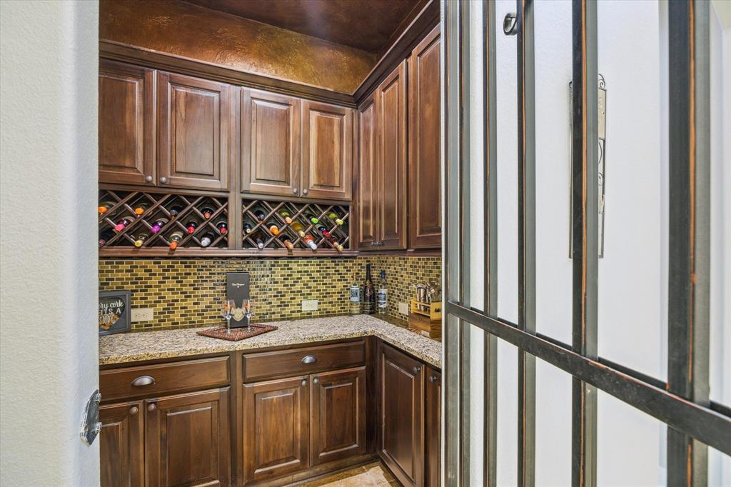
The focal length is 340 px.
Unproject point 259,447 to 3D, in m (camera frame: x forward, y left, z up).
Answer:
(2.03, 0.64, -1.22)

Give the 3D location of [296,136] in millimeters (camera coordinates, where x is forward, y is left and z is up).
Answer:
(2484, 507, 790)

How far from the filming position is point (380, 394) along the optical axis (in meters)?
2.23

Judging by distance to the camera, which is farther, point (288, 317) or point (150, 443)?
point (288, 317)

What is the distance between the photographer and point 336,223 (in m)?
2.64

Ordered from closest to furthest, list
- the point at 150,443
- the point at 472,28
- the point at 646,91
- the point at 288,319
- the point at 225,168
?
the point at 646,91 < the point at 472,28 < the point at 150,443 < the point at 225,168 < the point at 288,319

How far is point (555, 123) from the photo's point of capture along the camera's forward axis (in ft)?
2.92

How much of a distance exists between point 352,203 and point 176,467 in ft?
6.52

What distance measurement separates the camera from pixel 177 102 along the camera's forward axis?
2.20m

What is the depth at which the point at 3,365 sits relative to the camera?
1.98ft

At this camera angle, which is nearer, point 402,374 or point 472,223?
point 472,223

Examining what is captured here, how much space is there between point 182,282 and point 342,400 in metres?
1.40

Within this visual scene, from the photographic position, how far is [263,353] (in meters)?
2.07

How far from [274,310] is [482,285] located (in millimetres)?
2015

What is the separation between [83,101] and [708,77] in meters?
1.04

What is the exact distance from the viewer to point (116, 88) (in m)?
2.05

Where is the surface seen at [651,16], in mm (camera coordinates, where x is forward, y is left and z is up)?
(834, -706, 561)

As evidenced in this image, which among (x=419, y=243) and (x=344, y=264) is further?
(x=344, y=264)

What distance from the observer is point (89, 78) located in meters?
0.72

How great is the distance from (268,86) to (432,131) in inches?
52.5

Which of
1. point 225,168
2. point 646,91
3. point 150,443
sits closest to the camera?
point 646,91

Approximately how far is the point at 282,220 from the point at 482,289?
1820 mm

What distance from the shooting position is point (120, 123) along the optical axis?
2062 mm
